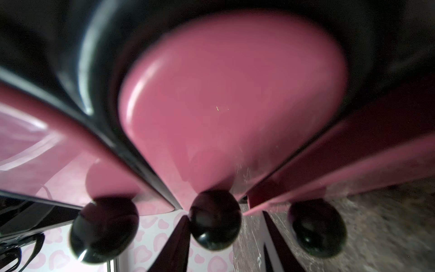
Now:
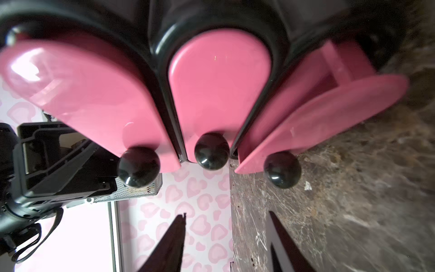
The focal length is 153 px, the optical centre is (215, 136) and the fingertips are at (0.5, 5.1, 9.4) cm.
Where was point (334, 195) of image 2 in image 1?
[352, 239]
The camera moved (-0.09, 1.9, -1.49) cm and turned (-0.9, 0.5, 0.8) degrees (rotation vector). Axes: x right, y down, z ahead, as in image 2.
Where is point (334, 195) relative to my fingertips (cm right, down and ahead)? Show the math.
Same point in image 1: (352, 239)
Lens distortion: small
With the camera's turn undone = (352, 239) rotated by (0.9, -0.5, -0.8) degrees = (350, 233)
Parallax in y = 233 - 195 = 38 px
Pixels from centre = 233 - 136 = 97 px
Depth = (focal length * move down - pixels from centre * move ahead) / parallax = (153 * 1.9 - 97 * (-1.49)) / 38 = (290.7 - (-144.53)) / 38 = 435.23 / 38 = 11.5 cm
Right of the camera ≈ 9.0 cm
Down from the camera ≈ 4.1 cm
Offset = (right, down, depth) - fingertips = (9.0, 4.1, 11.5) - (0.5, 5.1, 9.4) = (8.5, -1.0, 2.1) cm
Between the fingers? no
